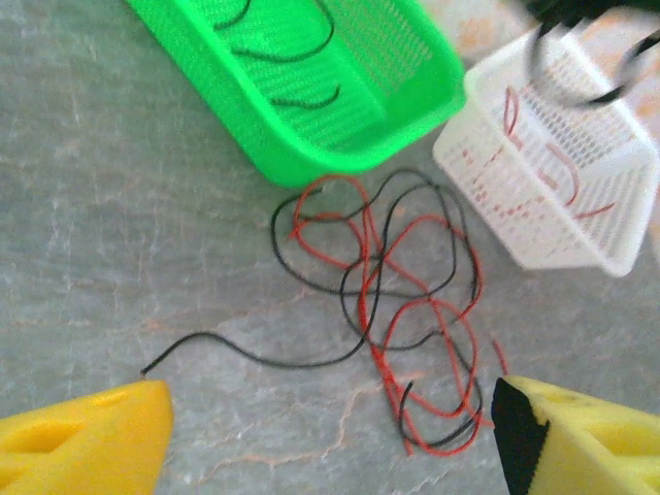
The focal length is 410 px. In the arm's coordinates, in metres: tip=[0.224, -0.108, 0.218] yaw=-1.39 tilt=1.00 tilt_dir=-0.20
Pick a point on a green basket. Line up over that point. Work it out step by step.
Green basket: at (339, 156)
Spot straight below the gripper: (169, 424)
Gap right in the image ≈ 0.072 m
Gap up in the image ≈ 0.174 m
Image right, in the arm's axes = (cos(yaw), sin(yaw)) = (cos(-1.39), sin(-1.39)) = (0.180, -0.984)
Image up, in the arm's axes = (-sin(yaw), cos(yaw)) = (0.984, 0.180)
Move = gap right × image right + gap up × image up = 0.072 × (0.180, -0.984) + 0.174 × (0.984, 0.180) = (0.184, -0.040) m
Target = tip + move = (0.224, -0.108) + (0.184, -0.040) = (0.408, -0.148) m
Length of the move = √(0.184² + (-0.040)²) = 0.188 m
Lined up before moving (within 0.02 m)? 0.188 ≥ 0.02, so no
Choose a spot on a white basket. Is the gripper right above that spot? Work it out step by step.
White basket: at (537, 206)
Spot straight below the gripper: (169, 424)
Gap right in the image ≈ 0.312 m
Gap up in the image ≈ 0.206 m
Image right, in the arm's axes = (cos(yaw), sin(yaw)) = (cos(-1.39), sin(-1.39)) = (0.180, -0.984)
Image up, in the arm's axes = (-sin(yaw), cos(yaw)) = (0.984, 0.180)
Move = gap right × image right + gap up × image up = 0.312 × (0.180, -0.984) + 0.206 × (0.984, 0.180) = (0.259, -0.270) m
Target = tip + move = (0.224, -0.108) + (0.259, -0.270) = (0.483, -0.378) m
Length of the move = √(0.259² + (-0.270)²) = 0.374 m
Lined up (within 0.02 m)? 0.374 ≥ 0.02, so no
